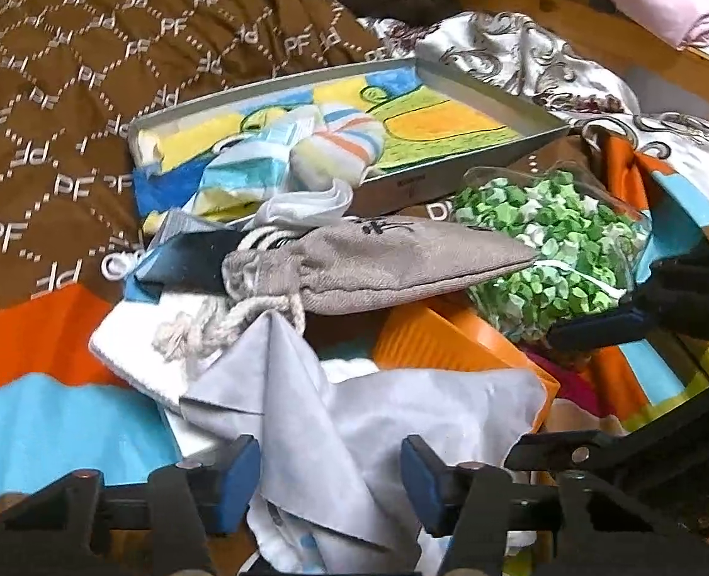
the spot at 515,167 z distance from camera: 355 mm
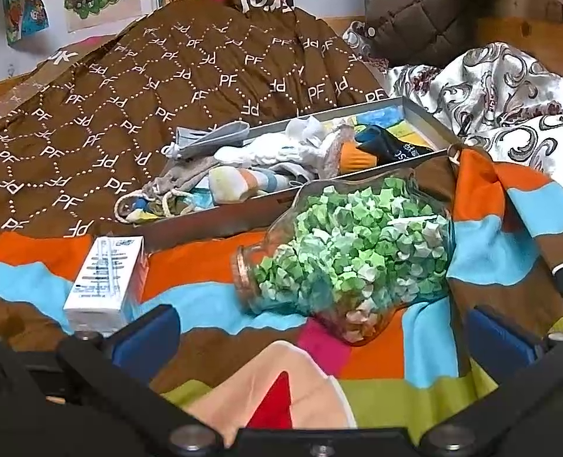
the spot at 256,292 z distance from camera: 364 mm
